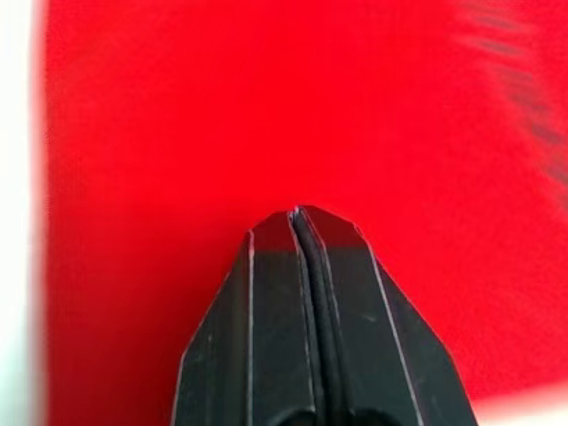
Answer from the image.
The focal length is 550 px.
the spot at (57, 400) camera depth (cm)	9
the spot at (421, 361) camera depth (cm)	6
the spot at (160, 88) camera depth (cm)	11
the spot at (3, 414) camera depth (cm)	9
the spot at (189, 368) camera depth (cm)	6
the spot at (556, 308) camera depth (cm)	10
